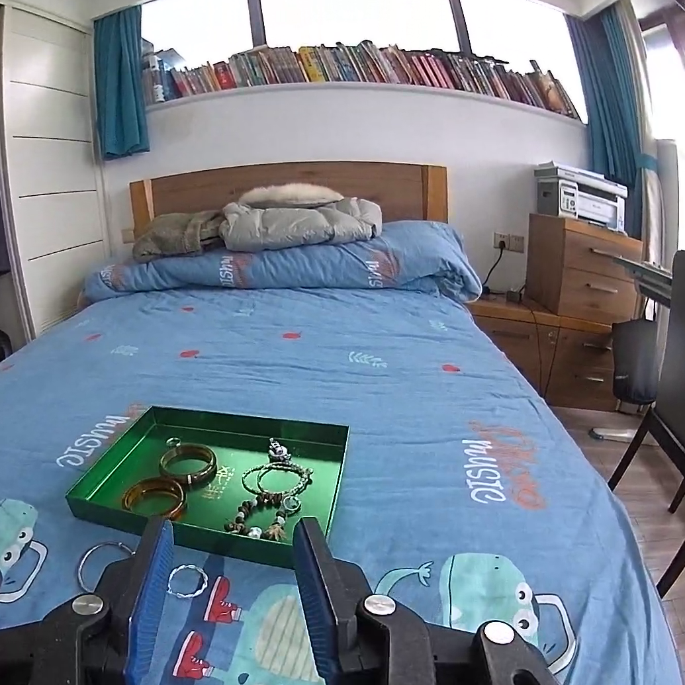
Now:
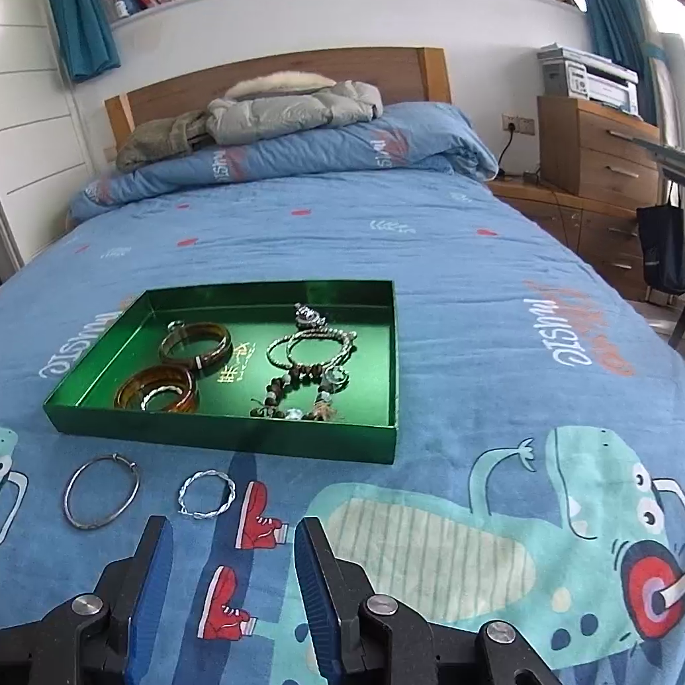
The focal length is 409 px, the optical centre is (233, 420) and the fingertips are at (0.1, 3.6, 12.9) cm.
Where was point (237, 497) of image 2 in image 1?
[208, 586]
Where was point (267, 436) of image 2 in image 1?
[233, 546]
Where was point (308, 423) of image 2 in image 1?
[263, 541]
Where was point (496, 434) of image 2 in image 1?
[403, 557]
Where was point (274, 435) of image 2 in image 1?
[239, 546]
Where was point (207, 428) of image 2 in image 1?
[191, 534]
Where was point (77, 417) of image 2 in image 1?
[91, 510]
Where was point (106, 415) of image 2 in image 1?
[115, 513]
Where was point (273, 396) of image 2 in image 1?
[242, 515]
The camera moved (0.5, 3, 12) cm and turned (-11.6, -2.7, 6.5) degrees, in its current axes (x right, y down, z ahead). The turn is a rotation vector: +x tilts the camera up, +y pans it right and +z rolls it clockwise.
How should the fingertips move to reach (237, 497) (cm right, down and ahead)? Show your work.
In image 1: (208, 586)
Lens distortion: small
Corrected for the turn = (208, 586) rotated by (11.6, 2.7, -6.5) degrees = (242, 496)
Shift in x = 242 - 237 = 5 px, too small to triangulate
Estimated depth ≈ 27.2 cm
Right of the camera = (x - centre x) · depth / focal length = (237 - 233) · 27.2 / 409 = 0.3 cm
Down from the camera = (y - centre y) · depth / focal length = (497 - 420) · 27.2 / 409 = 5.1 cm
Offset = (right, down, depth) - fingertips = (0.3, 5.1, 27.2) - (0.1, 3.6, 12.9) = (0.2, 1.5, 14.3) cm
Between the fingers? no
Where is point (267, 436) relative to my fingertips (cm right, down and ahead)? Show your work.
In image 1: (233, 546)
Lens distortion: too large to triangulate
Estimated depth ≈ 28.3 cm
Right of the camera = (x - centre x) · depth / focal length = (267 - 233) · 28.3 / 409 = 2.4 cm
Down from the camera = (y - centre y) · depth / focal length = (436 - 420) · 28.3 / 409 = 1.1 cm
Offset = (right, down, depth) - fingertips = (2.4, 1.1, 28.3) - (0.1, 3.6, 12.9) = (2.3, -2.5, 15.4) cm
Between the fingers? no
